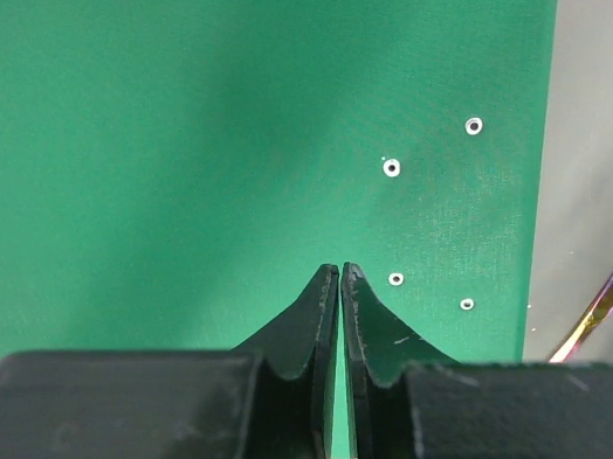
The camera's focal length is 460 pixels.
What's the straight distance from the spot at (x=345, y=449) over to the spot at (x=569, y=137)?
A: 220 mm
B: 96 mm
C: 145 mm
A
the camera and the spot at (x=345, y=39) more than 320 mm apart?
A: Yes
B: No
B
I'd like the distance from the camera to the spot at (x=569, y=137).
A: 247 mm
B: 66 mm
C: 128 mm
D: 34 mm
A
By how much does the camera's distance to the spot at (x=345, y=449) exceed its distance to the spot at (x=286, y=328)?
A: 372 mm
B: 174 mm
B
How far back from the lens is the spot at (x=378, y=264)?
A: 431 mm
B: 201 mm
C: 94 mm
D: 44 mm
B
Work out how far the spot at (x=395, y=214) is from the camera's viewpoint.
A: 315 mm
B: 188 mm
B
